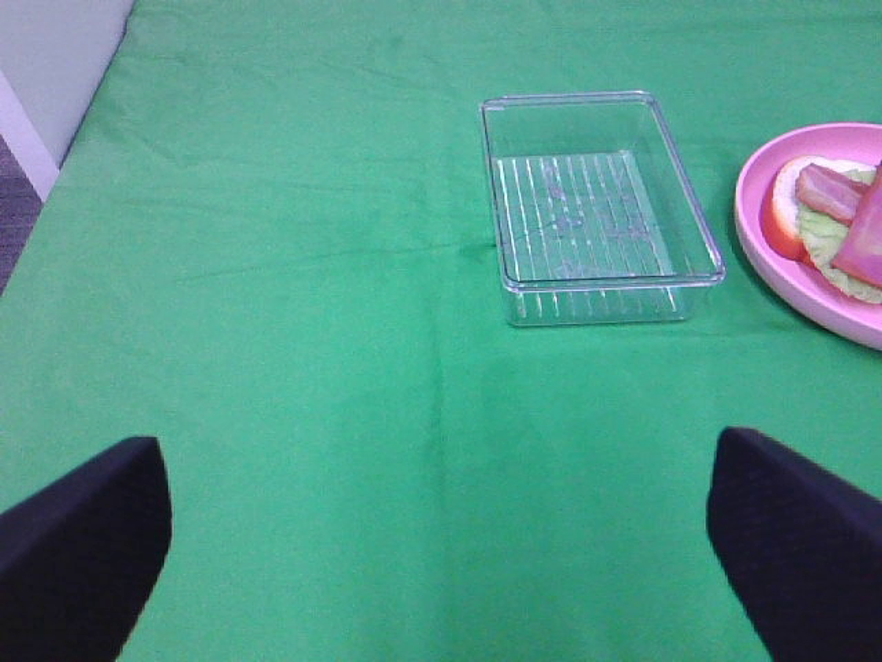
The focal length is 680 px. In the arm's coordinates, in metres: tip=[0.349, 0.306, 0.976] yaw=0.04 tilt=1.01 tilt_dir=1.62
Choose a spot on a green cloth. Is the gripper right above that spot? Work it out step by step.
Green cloth: pixel (255, 283)
Going straight down, the gripper lands: below the picture
Offset right in the picture ≈ -0.125 m
Offset up in the picture ≈ 0.248 m
Picture right, in the arm's axes = (cos(yaw), sin(yaw)) = (cos(0.04), sin(0.04)) = (0.999, 0.040)
Picture up, in the arm's axes = (-sin(yaw), cos(yaw)) = (-0.040, 0.999)
Move = offset right × picture right + offset up × picture up = -0.125 × (0.999, 0.040) + 0.248 × (-0.040, 0.999) = (-0.135, 0.243) m
Target = tip + move = (0.349, 0.306) + (-0.135, 0.243) = (0.214, 0.549) m
Length of the move = √((-0.135)² + 0.243²) = 0.278 m
Lined up (within 0.02 m)? 0.278 ≥ 0.02, so no
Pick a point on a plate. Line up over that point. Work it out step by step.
Plate: pixel (852, 317)
Going straight down, the gripper lands: below the picture
Offset right in the picture ≈ 0.250 m
Offset up in the picture ≈ 0.194 m
Picture right, in the arm's axes = (cos(yaw), sin(yaw)) = (cos(0.04), sin(0.04)) = (0.999, 0.040)
Picture up, in the arm's axes = (-sin(yaw), cos(yaw)) = (-0.040, 0.999)
Move = offset right × picture right + offset up × picture up = 0.250 × (0.999, 0.040) + 0.194 × (-0.040, 0.999) = (0.242, 0.204) m
Target = tip + move = (0.349, 0.306) + (0.242, 0.204) = (0.591, 0.510) m
Length of the move = √(0.242² + 0.204²) = 0.317 m
Lined up to begin with (within 0.02 m)? 0.317 ≥ 0.02, so no
